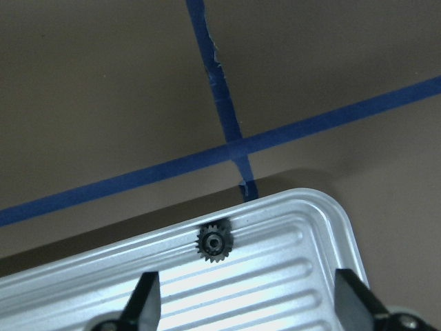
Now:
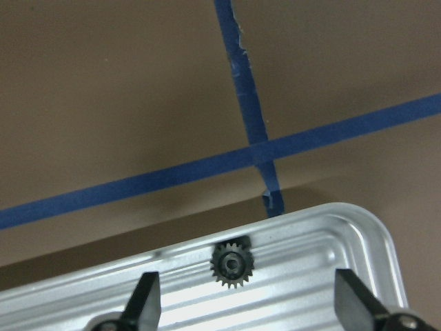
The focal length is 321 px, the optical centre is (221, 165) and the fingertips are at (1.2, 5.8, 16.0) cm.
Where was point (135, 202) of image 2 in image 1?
[133, 194]
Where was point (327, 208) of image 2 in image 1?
[294, 193]
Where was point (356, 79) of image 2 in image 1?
[315, 84]
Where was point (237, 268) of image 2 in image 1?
[218, 246]
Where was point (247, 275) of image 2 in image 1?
[227, 251]
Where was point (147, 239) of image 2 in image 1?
[143, 224]
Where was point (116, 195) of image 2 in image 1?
[116, 188]
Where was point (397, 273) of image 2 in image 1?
[356, 248]
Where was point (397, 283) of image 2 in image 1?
[355, 256]
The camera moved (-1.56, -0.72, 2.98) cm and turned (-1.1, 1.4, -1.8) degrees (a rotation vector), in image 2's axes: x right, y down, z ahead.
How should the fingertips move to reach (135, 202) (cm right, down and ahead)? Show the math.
Same point in image 1: (133, 194)
Lens distortion: small
With the camera's turn undone = (133, 194) rotated by (1.1, -1.4, 1.8) degrees = (124, 185)
Disparity in y = 185 - 202 = -17 px
Pixels from centre = 185 - 165 = 20 px
Depth = (focal length * move down - pixels from centre * move ahead) / disparity = (321 * (-0.72) - 20 * 2.98) / (-17) = (-231.12 - 59.6) / (-17) = -290.72 / (-17) = 17.1 cm
Right of the camera = (x - centre x) * depth / focal length = (135 - 221) * 17.1 / 321 = -4.6 cm
Down from the camera = (y - centre y) * depth / focal length = (202 - 165) * 17.1 / 321 = 2.0 cm
From the fingertips = (right, down, depth) - fingertips = (-4.6, 2.0, 17.1) - (1.2, 5.8, 16.0) = (-5.8, -3.8, 1.1) cm
Is that point where the fingertips would close? no
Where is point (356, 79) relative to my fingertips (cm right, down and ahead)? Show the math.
Same point in image 1: (315, 84)
Lens distortion: small
With the camera's turn undone = (315, 84) rotated by (1.1, -1.4, 1.8) degrees = (310, 81)
Disparity in x = 310 - 356 = -46 px
Pixels from centre = 310 - 221 = 89 px
Depth = (focal length * move right - pixels from centre * move ahead) / disparity = (321 * (-1.56) - 89 * 2.98) / (-46) = (-500.76 - 265.22) / (-46) = -765.98 / (-46) = 16.7 cm
Right of the camera = (x - centre x) * depth / focal length = (356 - 221) * 16.7 / 321 = 7.0 cm
Down from the camera = (y - centre y) * depth / focal length = (79 - 165) * 16.7 / 321 = -4.5 cm
From the fingertips = (right, down, depth) - fingertips = (7.0, -4.5, 16.7) - (1.2, 5.8, 16.0) = (5.8, -10.3, 0.7) cm
Is that point where the fingertips would close? no
